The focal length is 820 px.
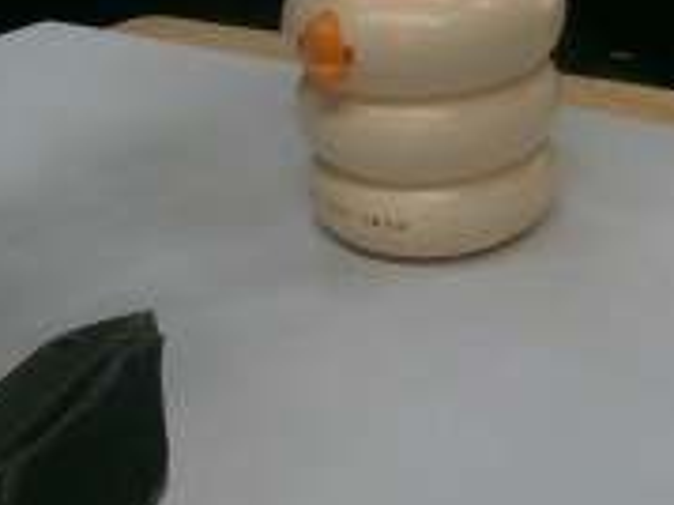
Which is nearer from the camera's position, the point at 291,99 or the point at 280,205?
the point at 280,205

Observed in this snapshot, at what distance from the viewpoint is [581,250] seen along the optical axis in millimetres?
310

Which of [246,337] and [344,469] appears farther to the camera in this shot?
[246,337]

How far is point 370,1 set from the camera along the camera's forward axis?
27.4 cm

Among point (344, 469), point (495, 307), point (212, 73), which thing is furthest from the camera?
point (212, 73)

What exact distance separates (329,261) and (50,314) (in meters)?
0.106

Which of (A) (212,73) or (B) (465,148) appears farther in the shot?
(A) (212,73)

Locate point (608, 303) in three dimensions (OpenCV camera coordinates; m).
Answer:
(0.095, 0.018, 0.280)

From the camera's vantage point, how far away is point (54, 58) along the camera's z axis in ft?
1.964

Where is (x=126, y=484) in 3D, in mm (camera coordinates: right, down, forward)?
(-21, 23, 82)

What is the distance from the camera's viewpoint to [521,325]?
0.274 m

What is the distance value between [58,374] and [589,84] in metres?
0.484

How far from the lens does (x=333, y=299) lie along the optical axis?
0.990ft

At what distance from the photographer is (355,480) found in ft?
0.733

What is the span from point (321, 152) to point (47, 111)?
10.35 inches

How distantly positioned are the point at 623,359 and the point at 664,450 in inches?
1.61

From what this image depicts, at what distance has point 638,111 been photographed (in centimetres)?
46.6

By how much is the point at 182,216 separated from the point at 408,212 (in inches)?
4.68

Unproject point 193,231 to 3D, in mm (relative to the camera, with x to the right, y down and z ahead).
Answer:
(-60, -8, 360)

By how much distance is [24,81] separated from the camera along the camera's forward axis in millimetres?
566

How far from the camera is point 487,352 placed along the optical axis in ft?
0.869

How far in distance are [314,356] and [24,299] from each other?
0.412ft

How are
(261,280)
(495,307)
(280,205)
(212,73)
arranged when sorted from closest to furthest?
(495,307)
(261,280)
(280,205)
(212,73)
